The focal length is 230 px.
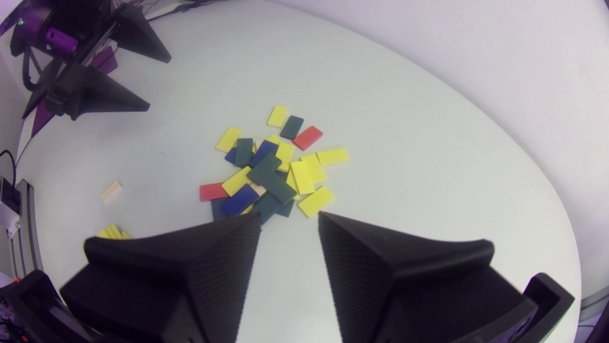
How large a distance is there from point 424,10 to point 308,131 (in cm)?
43.2

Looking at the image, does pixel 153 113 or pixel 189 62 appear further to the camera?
pixel 189 62

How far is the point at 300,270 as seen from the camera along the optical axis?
23.5cm

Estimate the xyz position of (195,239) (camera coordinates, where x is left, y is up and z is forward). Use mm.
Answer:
(40, -26, 78)

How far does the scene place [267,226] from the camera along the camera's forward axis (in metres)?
0.259

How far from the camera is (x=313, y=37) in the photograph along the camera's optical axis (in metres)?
0.503

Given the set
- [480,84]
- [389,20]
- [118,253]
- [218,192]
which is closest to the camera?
[118,253]

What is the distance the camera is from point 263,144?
0.981 feet

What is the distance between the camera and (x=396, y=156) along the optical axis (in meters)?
0.327

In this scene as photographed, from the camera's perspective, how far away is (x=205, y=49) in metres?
0.455

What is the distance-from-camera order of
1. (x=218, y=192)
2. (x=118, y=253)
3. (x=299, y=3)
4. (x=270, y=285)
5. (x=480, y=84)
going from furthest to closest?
(x=299, y=3)
(x=480, y=84)
(x=218, y=192)
(x=270, y=285)
(x=118, y=253)

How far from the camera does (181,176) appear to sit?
0.281m

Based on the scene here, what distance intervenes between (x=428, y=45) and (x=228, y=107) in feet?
1.603

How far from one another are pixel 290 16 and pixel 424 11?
0.384 metres

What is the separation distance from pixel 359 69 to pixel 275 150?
0.901ft

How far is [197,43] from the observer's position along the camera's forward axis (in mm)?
473

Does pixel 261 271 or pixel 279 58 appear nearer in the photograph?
pixel 261 271

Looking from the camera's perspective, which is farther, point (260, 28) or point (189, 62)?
point (260, 28)

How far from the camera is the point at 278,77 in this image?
0.404 meters

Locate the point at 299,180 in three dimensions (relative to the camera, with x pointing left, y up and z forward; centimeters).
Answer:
(0.6, -1.0, 28.0)

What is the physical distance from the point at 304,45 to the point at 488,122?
1.530ft

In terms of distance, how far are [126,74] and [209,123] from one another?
0.335 meters

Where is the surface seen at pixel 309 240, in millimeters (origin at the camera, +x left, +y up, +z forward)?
(-6, -77, 255)
